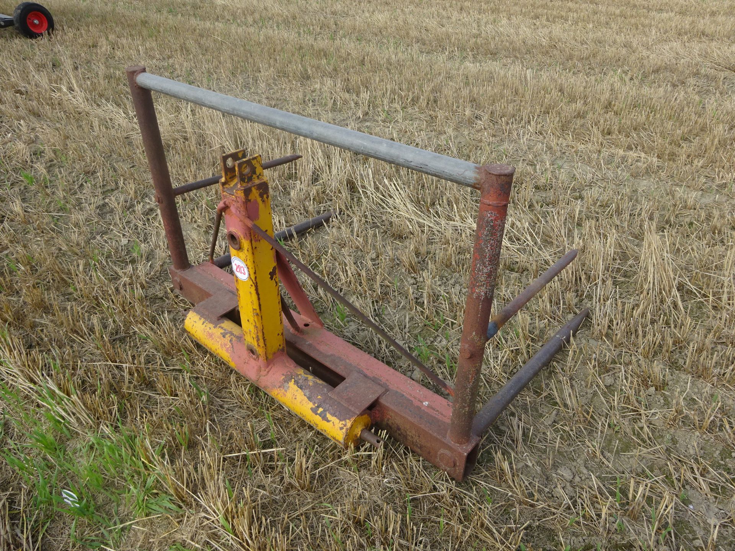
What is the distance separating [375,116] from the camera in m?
5.35

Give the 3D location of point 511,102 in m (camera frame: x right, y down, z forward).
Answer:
(1.53, -1.84, 5.57)

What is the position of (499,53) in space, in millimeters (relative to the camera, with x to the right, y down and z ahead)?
(1963, -3299, 7785)

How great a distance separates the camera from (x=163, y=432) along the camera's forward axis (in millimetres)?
2119

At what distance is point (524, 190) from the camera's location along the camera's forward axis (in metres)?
3.84

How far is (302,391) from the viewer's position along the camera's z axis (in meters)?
2.09

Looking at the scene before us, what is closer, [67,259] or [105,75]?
[67,259]

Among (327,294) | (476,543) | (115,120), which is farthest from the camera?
(115,120)

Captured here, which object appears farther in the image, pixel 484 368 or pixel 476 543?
pixel 484 368

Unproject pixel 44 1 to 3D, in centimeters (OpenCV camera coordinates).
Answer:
(-623, -529, 1013)

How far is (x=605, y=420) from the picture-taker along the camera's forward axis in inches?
88.3

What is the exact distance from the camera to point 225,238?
138 inches

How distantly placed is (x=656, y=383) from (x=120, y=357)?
248 centimetres

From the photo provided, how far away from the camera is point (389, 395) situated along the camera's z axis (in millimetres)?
2057

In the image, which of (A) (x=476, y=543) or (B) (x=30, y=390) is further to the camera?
(B) (x=30, y=390)

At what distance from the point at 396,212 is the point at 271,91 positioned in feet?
11.0

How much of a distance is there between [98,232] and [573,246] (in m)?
3.13

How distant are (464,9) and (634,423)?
10170mm

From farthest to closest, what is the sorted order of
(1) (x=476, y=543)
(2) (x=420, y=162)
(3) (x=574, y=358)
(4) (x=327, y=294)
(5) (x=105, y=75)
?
(5) (x=105, y=75) > (4) (x=327, y=294) > (3) (x=574, y=358) > (1) (x=476, y=543) > (2) (x=420, y=162)

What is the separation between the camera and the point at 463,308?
2.88 metres

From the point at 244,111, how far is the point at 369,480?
1.45 meters

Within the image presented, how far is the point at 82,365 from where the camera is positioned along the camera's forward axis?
2.46 meters

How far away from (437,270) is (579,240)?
36.3 inches
